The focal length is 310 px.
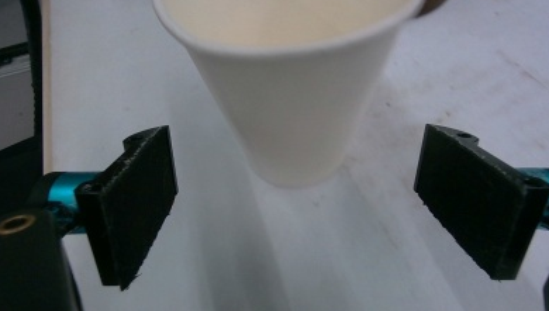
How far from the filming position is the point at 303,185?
144 mm

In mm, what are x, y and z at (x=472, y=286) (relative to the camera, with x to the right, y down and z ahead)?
(77, 51, 118)

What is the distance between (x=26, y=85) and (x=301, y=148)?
140.0cm

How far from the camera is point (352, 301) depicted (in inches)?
4.68

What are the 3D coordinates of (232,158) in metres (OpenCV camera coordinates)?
(-0.021, 0.001, 0.158)

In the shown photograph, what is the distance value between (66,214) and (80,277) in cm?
8.1

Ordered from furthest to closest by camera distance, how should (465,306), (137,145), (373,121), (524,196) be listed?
(373,121)
(465,306)
(137,145)
(524,196)

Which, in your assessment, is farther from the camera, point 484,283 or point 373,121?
point 373,121

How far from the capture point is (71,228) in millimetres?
70

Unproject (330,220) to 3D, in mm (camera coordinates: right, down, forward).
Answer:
(25, 29, 136)

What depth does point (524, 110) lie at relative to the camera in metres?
0.157

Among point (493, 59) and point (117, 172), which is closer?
point (117, 172)

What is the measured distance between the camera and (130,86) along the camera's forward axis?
19.2cm

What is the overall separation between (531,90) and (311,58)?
0.160m

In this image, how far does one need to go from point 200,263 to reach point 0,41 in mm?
1764

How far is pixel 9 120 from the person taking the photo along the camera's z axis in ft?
3.384

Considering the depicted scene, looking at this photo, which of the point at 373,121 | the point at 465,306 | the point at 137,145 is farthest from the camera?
the point at 373,121

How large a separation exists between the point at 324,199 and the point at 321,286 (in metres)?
0.038

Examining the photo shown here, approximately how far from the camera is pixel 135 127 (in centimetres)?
17.4

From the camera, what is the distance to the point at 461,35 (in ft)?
0.621

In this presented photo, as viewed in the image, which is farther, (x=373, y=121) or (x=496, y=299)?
(x=373, y=121)

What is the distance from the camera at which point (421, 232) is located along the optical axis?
0.427 feet

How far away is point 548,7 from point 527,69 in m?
0.061
